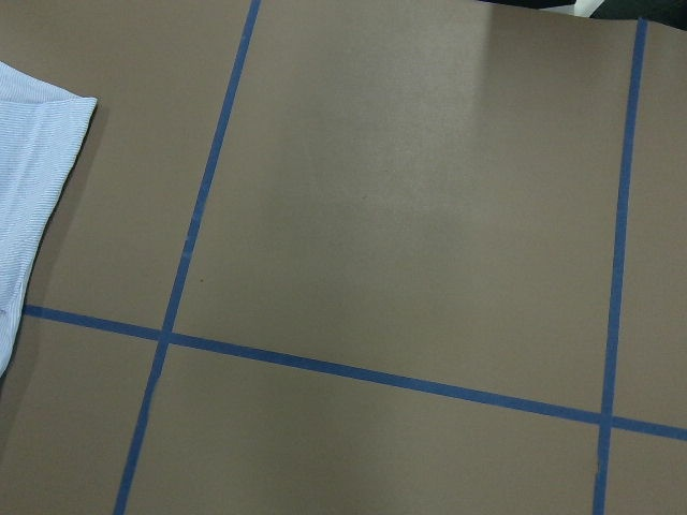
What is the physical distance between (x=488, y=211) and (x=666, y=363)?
206mm

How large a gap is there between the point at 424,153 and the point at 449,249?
0.10 metres

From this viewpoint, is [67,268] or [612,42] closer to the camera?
[67,268]

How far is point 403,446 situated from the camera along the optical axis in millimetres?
431

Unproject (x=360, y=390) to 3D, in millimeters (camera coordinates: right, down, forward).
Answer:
(14, 120, 442)

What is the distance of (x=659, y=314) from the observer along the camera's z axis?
1.480 feet

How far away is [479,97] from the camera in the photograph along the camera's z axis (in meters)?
0.50

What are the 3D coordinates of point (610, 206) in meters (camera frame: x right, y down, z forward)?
(0.253, -0.047, 0.474)

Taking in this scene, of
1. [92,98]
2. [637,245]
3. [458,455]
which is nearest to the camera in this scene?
[458,455]

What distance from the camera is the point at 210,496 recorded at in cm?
42.5

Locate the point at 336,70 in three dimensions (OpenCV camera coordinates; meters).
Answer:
(-0.009, -0.191, 0.511)

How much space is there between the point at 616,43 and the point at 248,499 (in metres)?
0.57

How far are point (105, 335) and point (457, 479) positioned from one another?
34.0 cm

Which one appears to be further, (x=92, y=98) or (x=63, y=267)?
(x=92, y=98)

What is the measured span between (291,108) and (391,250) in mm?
177

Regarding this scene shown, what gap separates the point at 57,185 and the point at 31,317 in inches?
5.04

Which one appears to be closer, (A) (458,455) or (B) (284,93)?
(A) (458,455)

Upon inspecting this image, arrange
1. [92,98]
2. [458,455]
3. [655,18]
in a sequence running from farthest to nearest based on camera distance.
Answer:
[655,18] > [92,98] > [458,455]

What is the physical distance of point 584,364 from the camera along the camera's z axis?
17.45 inches

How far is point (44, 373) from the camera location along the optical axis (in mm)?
450

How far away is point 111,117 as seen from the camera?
0.51 m

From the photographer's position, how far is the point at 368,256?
1.535 feet

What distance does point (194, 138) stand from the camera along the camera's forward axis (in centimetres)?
49.8
